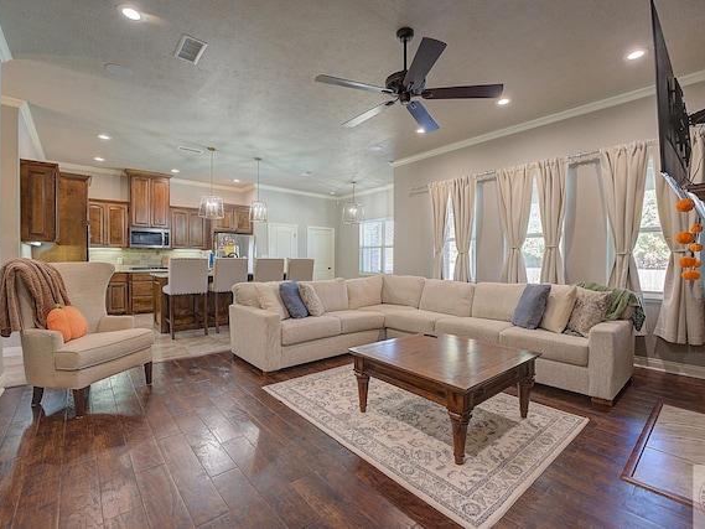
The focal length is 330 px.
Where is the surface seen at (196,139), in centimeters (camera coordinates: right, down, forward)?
(-240, -194, 532)

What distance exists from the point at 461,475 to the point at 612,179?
3.68 meters

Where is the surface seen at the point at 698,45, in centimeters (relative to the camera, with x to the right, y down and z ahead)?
(298, -188, 273)

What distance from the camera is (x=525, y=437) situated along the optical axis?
217 centimetres

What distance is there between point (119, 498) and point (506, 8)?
12.7 ft

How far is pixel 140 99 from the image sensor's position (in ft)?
13.2

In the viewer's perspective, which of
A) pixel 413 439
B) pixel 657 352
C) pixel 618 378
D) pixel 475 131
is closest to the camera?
pixel 413 439

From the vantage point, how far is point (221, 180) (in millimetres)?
8054

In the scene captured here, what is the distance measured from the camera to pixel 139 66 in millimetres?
3311

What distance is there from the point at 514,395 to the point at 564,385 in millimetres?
456

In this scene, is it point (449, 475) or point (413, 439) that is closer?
point (449, 475)

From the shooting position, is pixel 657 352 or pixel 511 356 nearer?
pixel 511 356

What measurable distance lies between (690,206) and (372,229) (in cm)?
708

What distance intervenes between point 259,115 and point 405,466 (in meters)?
4.24

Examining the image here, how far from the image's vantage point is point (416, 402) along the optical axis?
2728 millimetres

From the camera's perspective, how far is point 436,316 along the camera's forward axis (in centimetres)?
409

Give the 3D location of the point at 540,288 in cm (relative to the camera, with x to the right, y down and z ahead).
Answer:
(197, 25, 338)

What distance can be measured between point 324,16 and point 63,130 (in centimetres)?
470

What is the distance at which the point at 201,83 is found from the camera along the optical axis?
3607mm

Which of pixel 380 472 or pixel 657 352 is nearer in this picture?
pixel 380 472

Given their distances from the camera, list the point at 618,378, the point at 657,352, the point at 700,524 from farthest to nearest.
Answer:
the point at 657,352
the point at 618,378
the point at 700,524

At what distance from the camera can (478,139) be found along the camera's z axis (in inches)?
199

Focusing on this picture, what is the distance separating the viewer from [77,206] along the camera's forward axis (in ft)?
18.9
